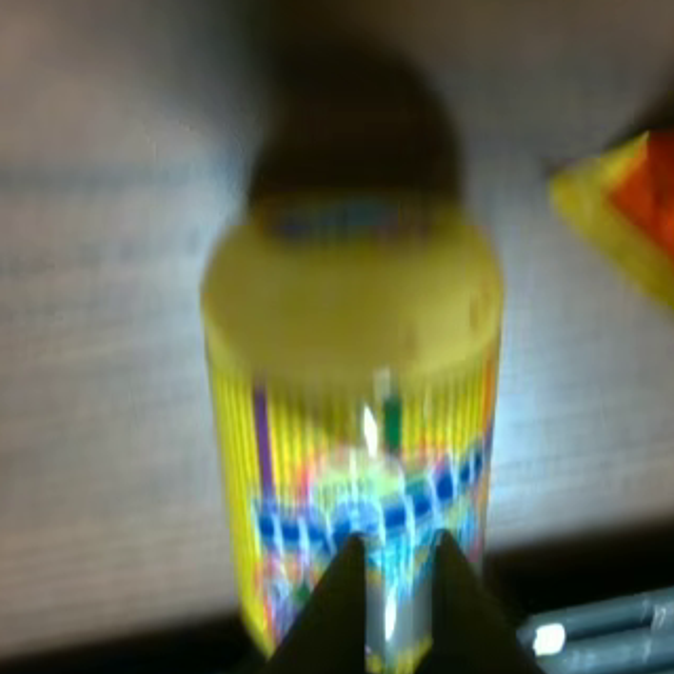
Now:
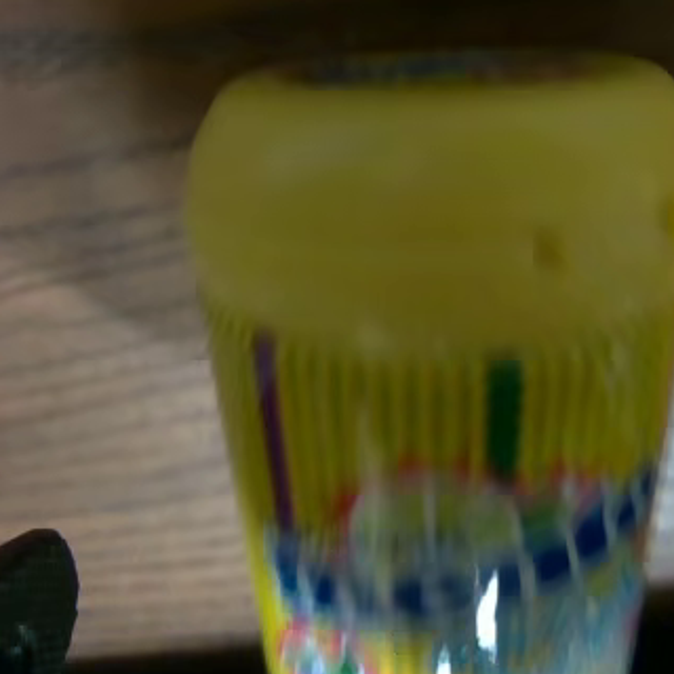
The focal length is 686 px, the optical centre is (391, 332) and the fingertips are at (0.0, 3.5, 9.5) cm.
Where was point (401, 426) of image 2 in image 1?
[337, 425]
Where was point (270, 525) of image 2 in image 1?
[256, 491]
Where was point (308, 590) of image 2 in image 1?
[279, 531]
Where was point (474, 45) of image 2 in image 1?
[347, 185]
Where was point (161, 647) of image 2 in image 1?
[130, 631]
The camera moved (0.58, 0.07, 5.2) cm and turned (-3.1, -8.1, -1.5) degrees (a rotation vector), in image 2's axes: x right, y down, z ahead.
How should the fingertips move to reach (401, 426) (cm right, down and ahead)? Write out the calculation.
Same point in image 1: (337, 425)
Lens distortion: small
Without the rotation = (337, 425) rotated by (3.1, 8.1, 1.5) degrees = (432, 387)
Parallax in y = 387 - 426 = -39 px
Pixels from centre = 387 - 332 = 55 px
Depth = (focal length * move down - pixels from centre * move ahead) / parallax = (686 * 0.07 - 55 * 5.2) / (-39) = (48.02 - 286) / (-39) = -237.98 / (-39) = 6.1 cm
Right of the camera = (x - centre x) * depth / focal length = (401 - 391) * 6.1 / 686 = 0.1 cm
Down from the camera = (y - centre y) * depth / focal length = (426 - 332) * 6.1 / 686 = 0.8 cm
Offset = (right, down, depth) - fingertips = (0.1, 0.8, 6.1) - (0.0, 3.5, 9.5) = (0.1, -2.7, -3.4) cm
Between the fingers? no
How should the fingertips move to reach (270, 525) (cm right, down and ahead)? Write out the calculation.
Same point in image 1: (256, 491)
Lens distortion: small
Without the rotation = (256, 491) rotated by (3.1, 8.1, 1.5) degrees = (352, 448)
Parallax in x = 352 - 270 = 82 px
Pixels from centre = 352 - 391 = -39 px
Depth = (focal length * move right - pixels from centre * move ahead) / parallax = (686 * 0.58 - (-39) * 5.2) / 82 = (397.88 - (-202.8)) / 82 = 600.68 / 82 = 7.3 cm
Right of the camera = (x - centre x) * depth / focal length = (270 - 391) * 7.3 / 686 = -1.3 cm
Down from the camera = (y - centre y) * depth / focal length = (525 - 332) * 7.3 / 686 = 2.1 cm
Offset = (right, down, depth) - fingertips = (-1.3, 2.1, 7.3) - (0.0, 3.5, 9.5) = (-1.3, -1.4, -2.2) cm
Between the fingers? no
